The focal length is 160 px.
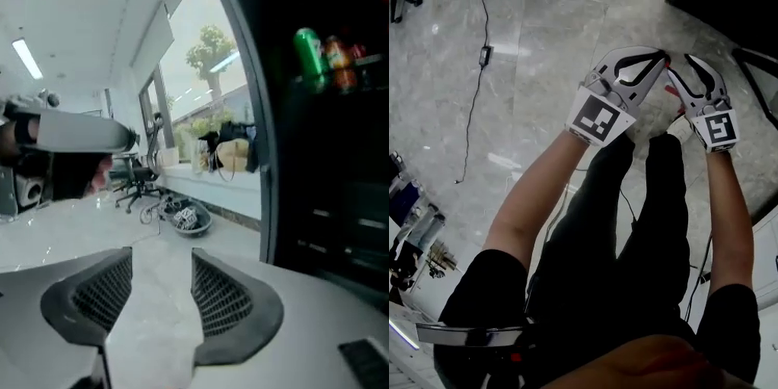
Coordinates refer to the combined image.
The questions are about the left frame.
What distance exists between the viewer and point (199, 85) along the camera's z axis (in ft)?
4.87

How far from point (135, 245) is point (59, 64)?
369.8 centimetres

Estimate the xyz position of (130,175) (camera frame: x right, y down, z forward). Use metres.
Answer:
(-0.872, -0.254, 2.021)

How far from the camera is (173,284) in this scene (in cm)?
76.4

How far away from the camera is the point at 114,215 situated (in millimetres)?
1636

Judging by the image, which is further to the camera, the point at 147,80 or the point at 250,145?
the point at 147,80

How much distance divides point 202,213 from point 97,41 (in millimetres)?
3371

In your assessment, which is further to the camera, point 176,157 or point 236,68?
point 176,157

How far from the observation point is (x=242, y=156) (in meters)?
1.02

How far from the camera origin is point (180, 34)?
4.136 feet

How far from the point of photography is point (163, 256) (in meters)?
0.98

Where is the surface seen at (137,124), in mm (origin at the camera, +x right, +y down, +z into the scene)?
(-1140, -1423, 2824)

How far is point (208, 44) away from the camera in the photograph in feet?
3.71

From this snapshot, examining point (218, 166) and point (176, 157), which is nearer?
point (218, 166)

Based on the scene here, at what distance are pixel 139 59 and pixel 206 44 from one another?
5.524ft

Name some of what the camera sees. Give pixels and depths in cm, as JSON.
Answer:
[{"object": "floor", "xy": [138, 258], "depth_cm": 95.7}]

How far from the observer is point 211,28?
1.01m

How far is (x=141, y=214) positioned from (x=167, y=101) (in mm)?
1652
